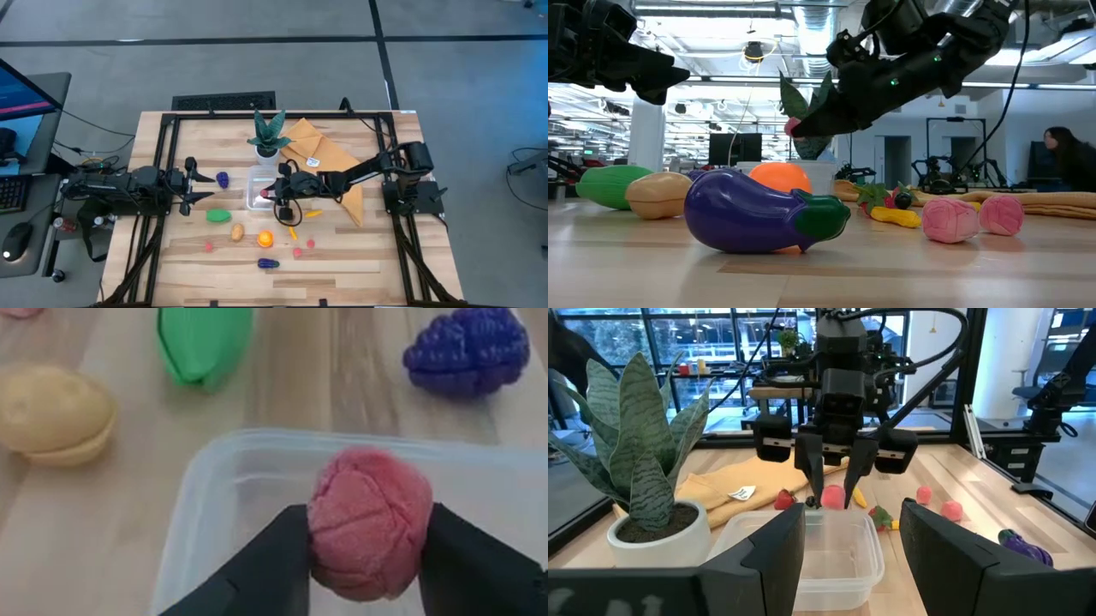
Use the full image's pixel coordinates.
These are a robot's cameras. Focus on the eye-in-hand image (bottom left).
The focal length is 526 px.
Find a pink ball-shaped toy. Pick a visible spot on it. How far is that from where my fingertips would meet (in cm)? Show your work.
Where the fingertips would meet: pixel (364, 521), depth ~ 10.9 cm
Pink ball-shaped toy: pixel (369, 524), depth ~ 9.1 cm
Forward = object depth - fingertip depth = 9.1 - 10.9 = -1.8 cm
Right of the fingertips ~ -0.1 cm
Down from the fingertips ~ -0.3 cm
Total distance = sqrt(forward**2 + right**2 + down**2) = sqrt((-1.8)**2 + (-0.1)**2 + (-0.3)**2) = 1.8 cm
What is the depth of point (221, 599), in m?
0.07
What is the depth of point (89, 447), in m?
0.21
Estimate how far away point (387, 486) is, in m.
0.09
